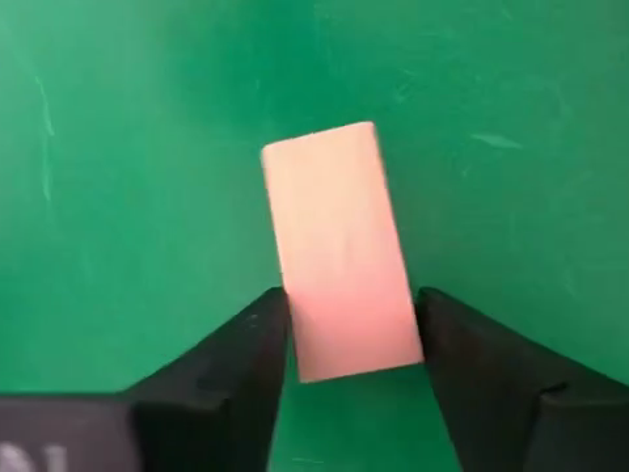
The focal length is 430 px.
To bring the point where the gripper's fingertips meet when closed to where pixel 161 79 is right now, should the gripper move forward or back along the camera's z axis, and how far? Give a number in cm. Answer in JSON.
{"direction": "forward", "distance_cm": 2.8}

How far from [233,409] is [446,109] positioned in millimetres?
93

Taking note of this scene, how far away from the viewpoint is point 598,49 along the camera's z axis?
11.0cm

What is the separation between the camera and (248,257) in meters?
0.118

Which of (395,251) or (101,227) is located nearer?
(395,251)

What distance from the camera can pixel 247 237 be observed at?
0.119m

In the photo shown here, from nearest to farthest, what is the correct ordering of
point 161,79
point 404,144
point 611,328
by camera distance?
point 611,328, point 404,144, point 161,79

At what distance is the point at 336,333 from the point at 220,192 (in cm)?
5.5

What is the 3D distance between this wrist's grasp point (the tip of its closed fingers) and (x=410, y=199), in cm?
3.3

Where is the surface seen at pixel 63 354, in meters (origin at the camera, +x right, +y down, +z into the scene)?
(-0.073, 0.035, 0.123)

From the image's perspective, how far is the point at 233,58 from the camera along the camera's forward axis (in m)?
0.133

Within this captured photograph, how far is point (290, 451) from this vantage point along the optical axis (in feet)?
0.345

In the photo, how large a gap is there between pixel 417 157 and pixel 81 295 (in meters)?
0.105

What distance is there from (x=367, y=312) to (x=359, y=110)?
5.8cm

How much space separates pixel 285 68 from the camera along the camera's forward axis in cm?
12.8

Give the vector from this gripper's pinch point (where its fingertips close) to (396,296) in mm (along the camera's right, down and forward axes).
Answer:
(8, -6, -13)

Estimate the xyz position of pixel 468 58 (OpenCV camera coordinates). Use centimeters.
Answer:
(4.3, -4.9, 11.7)

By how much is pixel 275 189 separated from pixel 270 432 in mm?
55

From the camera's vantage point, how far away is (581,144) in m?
0.105

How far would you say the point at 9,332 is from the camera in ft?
0.423

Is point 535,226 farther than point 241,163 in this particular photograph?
No

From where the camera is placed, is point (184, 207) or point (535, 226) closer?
point (535, 226)

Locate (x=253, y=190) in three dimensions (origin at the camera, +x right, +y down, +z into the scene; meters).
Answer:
(-0.017, -0.013, 0.122)

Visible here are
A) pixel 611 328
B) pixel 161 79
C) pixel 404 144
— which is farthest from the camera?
pixel 161 79

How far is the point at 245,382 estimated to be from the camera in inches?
2.63

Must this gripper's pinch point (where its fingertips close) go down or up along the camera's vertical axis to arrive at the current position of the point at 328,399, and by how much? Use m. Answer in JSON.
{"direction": "down", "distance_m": 0.021}

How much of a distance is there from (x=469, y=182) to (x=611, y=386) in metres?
0.061
